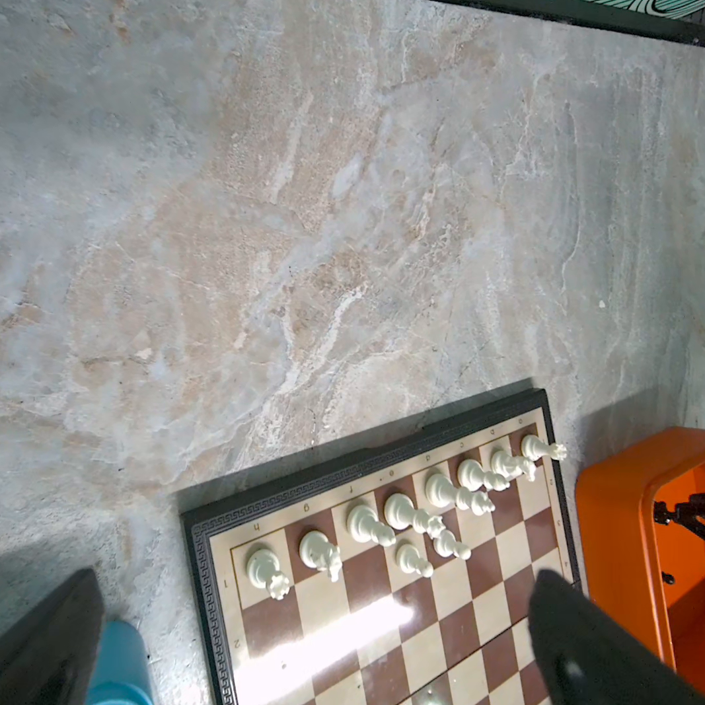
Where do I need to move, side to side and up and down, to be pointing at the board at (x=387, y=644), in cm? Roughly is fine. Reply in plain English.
Adjust 5 cm to the right and 20 cm down.
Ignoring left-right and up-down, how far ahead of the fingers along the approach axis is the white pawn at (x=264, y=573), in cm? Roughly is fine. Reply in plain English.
About 10 cm, forward only.
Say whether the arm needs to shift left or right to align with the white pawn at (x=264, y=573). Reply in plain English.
Should be left.
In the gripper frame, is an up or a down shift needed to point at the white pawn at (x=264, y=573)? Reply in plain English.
To aim directly at the white pawn at (x=264, y=573), the end effector must shift, in its own frame, down.
